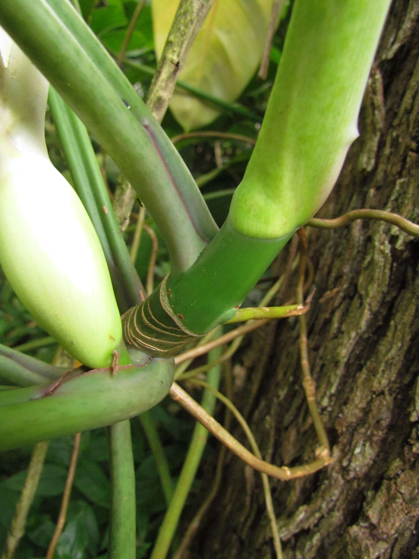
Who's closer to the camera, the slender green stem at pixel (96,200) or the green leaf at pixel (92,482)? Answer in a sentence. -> The closer one is the slender green stem.
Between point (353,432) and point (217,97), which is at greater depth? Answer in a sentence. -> The farther one is point (217,97).
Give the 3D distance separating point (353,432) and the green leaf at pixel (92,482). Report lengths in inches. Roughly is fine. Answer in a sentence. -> I'd say 9 inches.
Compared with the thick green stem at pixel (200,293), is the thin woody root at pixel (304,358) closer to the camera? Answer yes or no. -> no
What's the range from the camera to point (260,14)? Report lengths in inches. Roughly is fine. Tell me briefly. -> Looks like 17 inches.
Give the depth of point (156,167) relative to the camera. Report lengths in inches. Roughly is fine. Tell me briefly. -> About 8 inches.
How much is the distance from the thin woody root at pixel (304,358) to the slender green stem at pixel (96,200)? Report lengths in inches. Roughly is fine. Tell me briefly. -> Looks like 7 inches.
